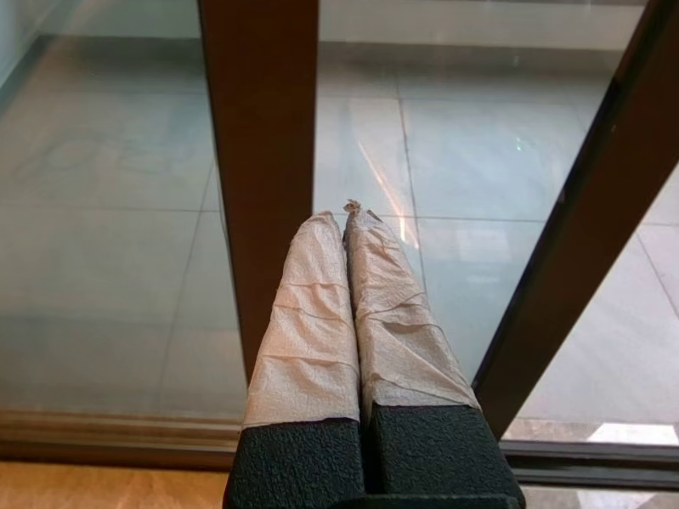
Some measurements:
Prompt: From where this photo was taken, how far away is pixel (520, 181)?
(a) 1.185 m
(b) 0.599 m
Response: b

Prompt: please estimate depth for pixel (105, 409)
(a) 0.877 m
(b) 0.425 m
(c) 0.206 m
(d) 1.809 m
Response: a

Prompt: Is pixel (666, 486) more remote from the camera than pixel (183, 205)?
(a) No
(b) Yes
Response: b

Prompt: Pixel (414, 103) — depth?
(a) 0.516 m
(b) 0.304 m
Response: a

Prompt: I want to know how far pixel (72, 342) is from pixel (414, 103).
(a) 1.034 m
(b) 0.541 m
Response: b

